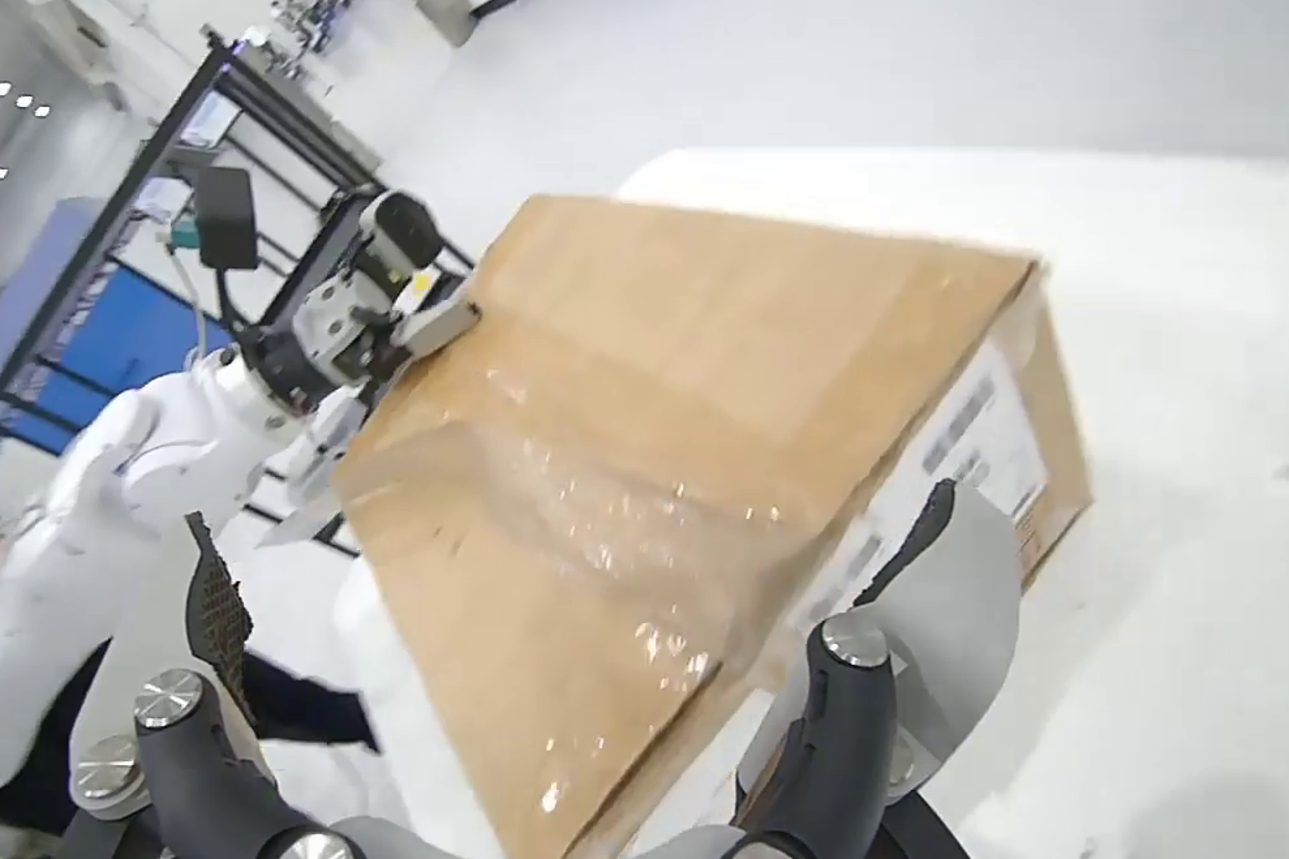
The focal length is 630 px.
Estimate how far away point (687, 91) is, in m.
1.969
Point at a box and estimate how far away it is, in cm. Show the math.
Position in the image: (687, 426)
Endpoints: (405, 641), (986, 249)
Apparent size = sqrt((986 - 405)**2 + (641 - 249)**2) = 701 px
Physical size ~ 27.6 cm
Distance = focal length * physical size / apparent size = 630 * 27.6 / 701 = 24.8 cm
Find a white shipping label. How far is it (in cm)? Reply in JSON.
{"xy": [978, 436], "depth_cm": 19.5}
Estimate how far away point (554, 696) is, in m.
0.227
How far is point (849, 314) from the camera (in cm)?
20.8
